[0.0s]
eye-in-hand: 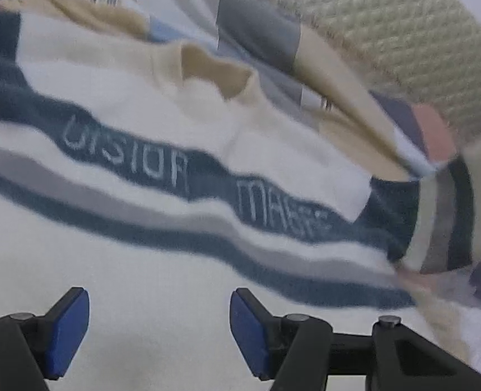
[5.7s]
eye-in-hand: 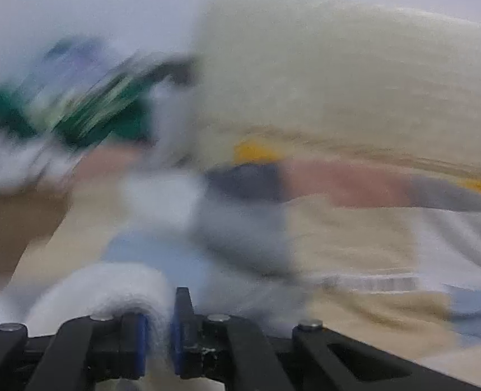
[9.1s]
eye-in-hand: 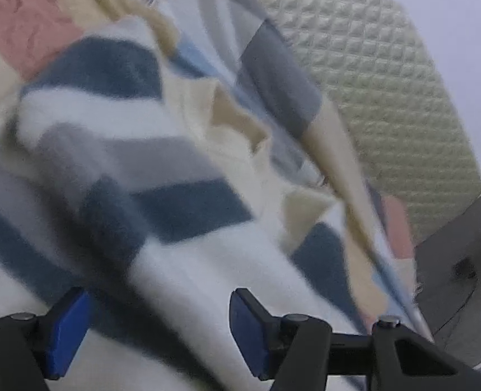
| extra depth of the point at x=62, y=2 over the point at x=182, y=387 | 22 centimeters |
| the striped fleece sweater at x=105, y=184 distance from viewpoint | 19 centimeters |
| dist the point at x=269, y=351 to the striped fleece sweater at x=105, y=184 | 12 centimeters |
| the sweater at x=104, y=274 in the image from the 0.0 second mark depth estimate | 25 centimeters |
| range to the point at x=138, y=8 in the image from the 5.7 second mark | 116 centimeters |
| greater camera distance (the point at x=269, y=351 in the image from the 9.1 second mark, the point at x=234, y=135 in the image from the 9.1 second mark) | the point at x=234, y=135 in the image from the 9.1 second mark |
